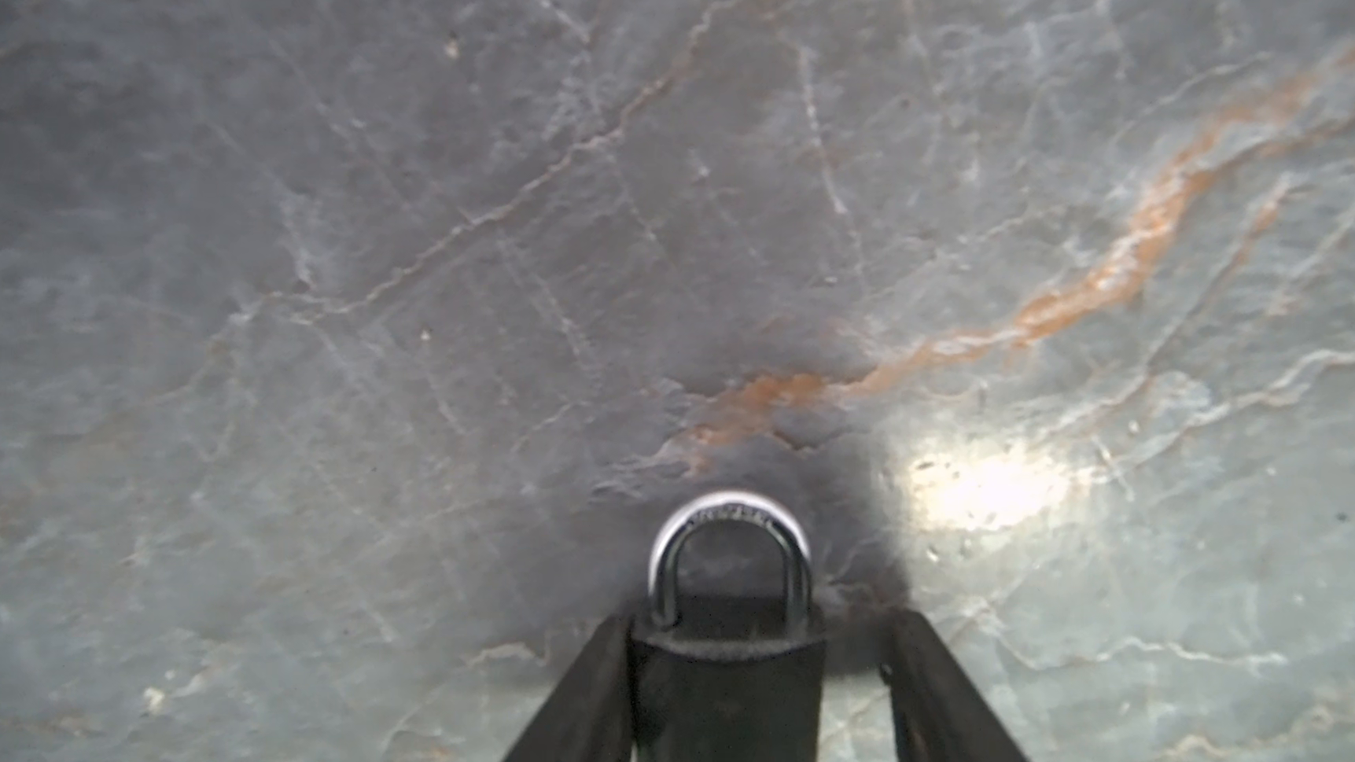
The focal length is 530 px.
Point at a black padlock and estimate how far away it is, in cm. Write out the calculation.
Position in the image: (725, 657)
Opposite edges: (633, 642), (825, 642)
Size in pixels = 825 − 633 = 192 px
Physical size ≈ 3.1 cm
Distance = focal length × physical size ÷ size in pixels = 530 × 3.1 ÷ 192 = 8.6 cm
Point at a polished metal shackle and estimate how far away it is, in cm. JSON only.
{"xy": [725, 506], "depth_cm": 9.0}
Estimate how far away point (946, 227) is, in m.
0.08
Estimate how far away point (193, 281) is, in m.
0.08
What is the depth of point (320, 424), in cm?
8.8
